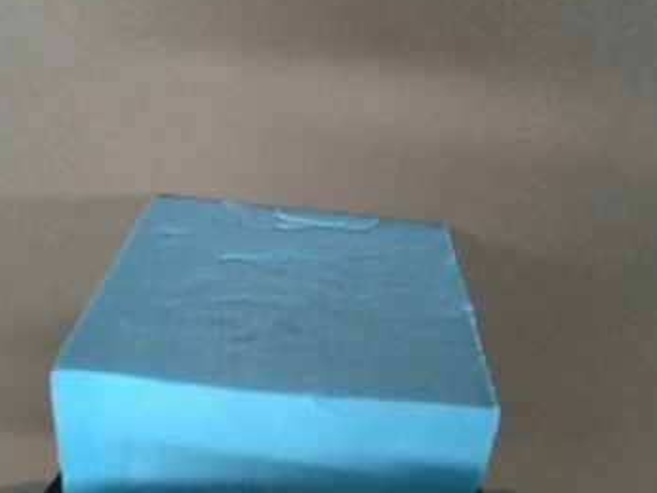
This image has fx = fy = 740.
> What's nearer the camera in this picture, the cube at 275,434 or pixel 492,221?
cube at 275,434
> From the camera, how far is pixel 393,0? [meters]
0.133
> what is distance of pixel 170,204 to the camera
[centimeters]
14.9
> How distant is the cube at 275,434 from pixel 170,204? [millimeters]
60
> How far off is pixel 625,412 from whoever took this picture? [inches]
6.8
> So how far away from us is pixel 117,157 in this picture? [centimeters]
14.7
